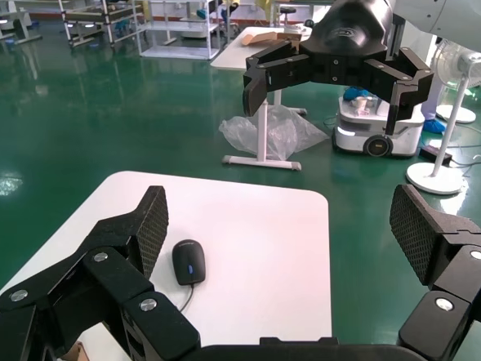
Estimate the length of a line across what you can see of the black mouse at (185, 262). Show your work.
Actual size ≈ 5.7 cm
Endpoints: (172, 262), (204, 262)
Apparent size = 204 - 172 = 32 px
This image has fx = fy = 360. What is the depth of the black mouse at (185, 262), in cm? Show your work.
Distance from the camera = focal length × actual size / apparent size = 360 × 5.7 / 32 = 64.1 cm
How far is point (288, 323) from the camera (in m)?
0.591
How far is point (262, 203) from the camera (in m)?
0.861
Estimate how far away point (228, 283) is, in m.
0.658
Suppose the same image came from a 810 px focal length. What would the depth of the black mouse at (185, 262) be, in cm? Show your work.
Distance from the camera = focal length × actual size / apparent size = 810 × 5.7 / 32 = 144.3 cm
